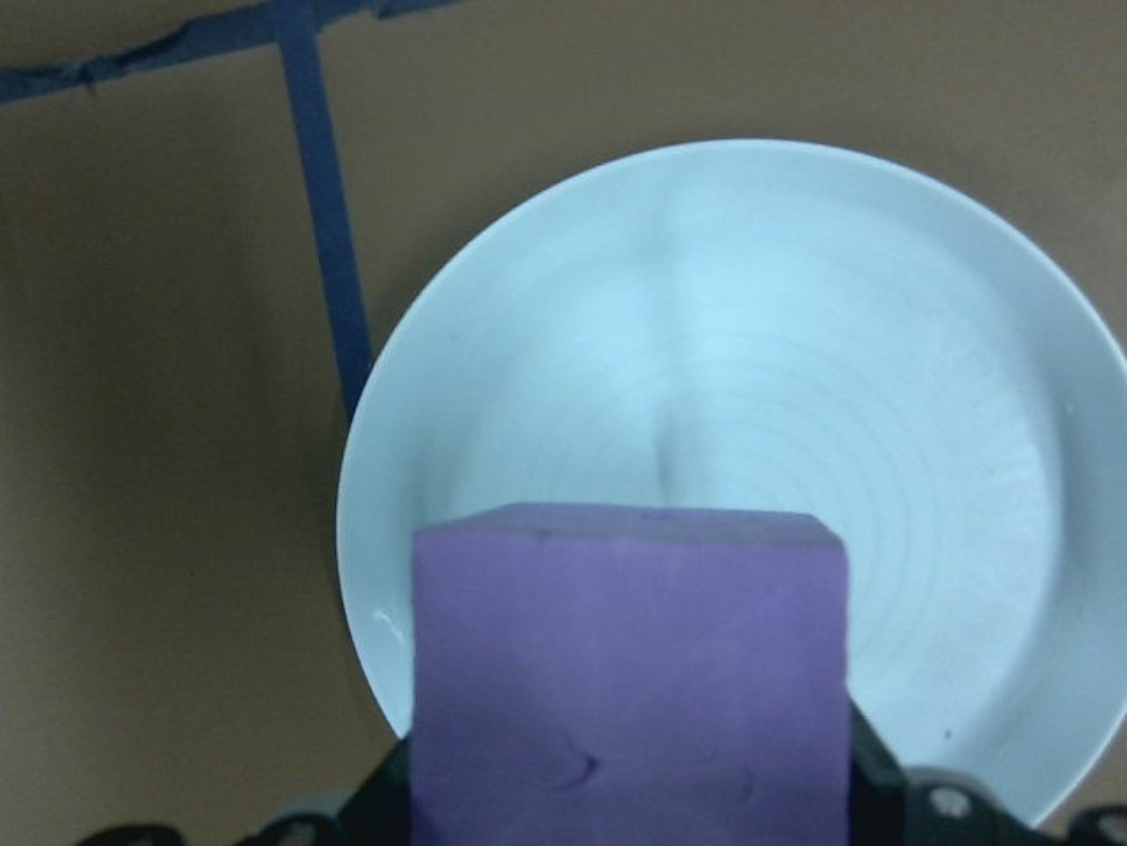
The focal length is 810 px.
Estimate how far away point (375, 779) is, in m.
0.128
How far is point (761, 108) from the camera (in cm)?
19.6
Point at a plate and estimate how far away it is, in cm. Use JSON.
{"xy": [714, 325], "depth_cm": 20.3}
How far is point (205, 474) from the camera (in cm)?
22.8
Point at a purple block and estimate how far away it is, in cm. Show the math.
Position in the image: (631, 668)
Opposite edges: (416, 675), (844, 675)
Size in pixels = 844 − 416 = 428 px
Physical size ≈ 6.0 cm
Depth = focal length × physical size / size in pixels = 810 × 6.0 / 428 = 11.4 cm
